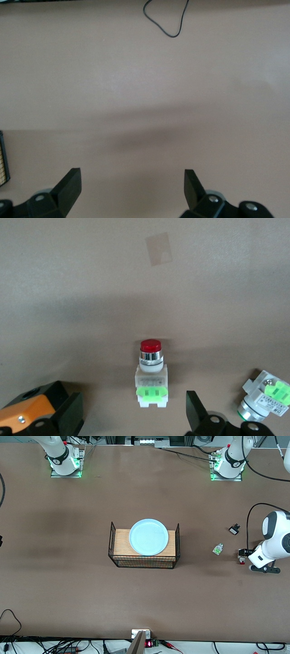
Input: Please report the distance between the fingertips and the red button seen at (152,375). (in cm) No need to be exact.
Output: 4 centimeters
